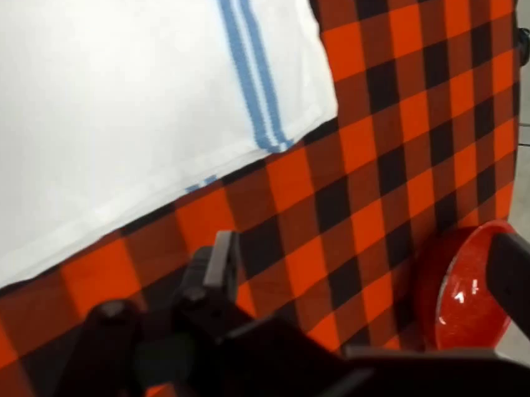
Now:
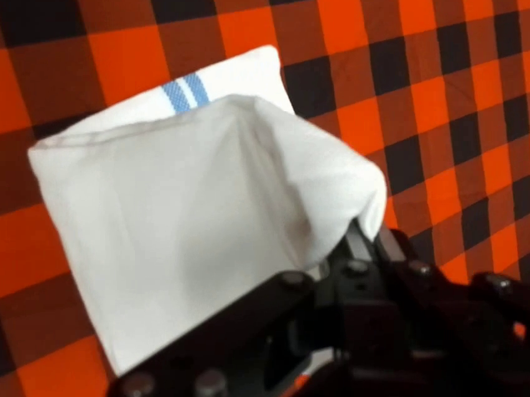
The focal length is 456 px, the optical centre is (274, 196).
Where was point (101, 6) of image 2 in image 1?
out of view
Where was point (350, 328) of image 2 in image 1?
on the gripper
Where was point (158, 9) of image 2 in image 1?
out of view
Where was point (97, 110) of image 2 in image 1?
out of view
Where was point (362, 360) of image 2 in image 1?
on the gripper
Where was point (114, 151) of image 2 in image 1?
out of view
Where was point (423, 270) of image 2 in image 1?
on the gripper
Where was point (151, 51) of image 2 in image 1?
out of view
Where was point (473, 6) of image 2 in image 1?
out of view
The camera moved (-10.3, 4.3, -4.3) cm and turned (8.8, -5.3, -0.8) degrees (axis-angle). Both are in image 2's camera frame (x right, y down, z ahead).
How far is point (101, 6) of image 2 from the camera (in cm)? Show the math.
In image 1: out of view, so can't triangulate
Depth ~ 25.2 cm
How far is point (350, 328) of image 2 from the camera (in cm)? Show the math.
In image 1: it moves with the camera, so can't triangulate
Depth ~ 9.7 cm
